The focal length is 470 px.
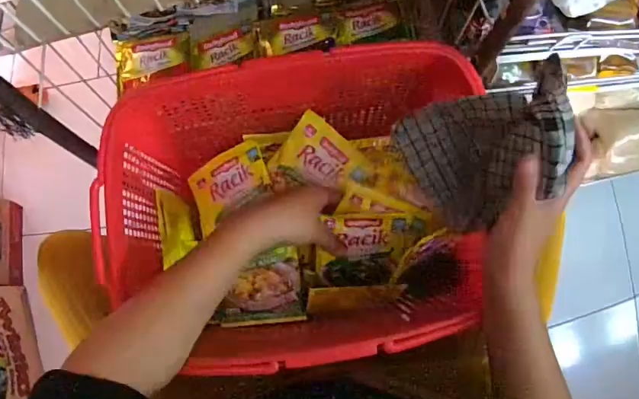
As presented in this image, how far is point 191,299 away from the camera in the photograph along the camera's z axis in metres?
0.395

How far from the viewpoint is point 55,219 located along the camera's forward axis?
43.43 inches

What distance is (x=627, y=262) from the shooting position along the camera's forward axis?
3.444 ft

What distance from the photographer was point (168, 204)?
0.546 meters

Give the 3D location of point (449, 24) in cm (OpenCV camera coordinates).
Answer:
(17.6, -23.3, 58.3)

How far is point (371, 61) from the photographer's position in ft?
1.609

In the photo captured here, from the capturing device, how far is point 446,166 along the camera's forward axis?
16.85 inches

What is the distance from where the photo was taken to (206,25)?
63.4 cm

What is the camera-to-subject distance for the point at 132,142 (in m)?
0.483

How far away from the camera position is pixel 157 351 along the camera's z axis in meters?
0.380
